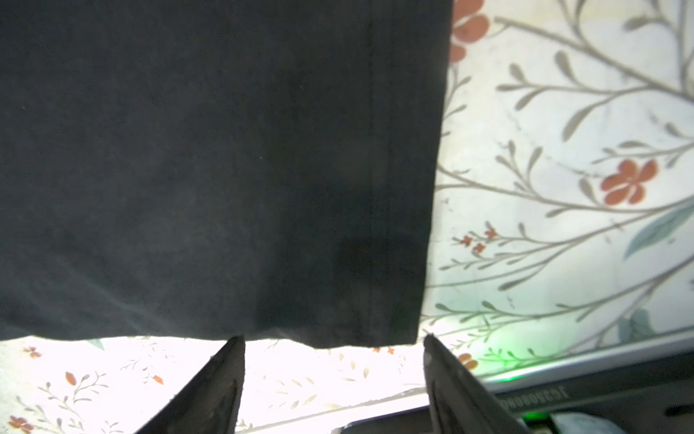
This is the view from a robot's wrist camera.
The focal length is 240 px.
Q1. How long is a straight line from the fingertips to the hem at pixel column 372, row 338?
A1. 0.027 m.

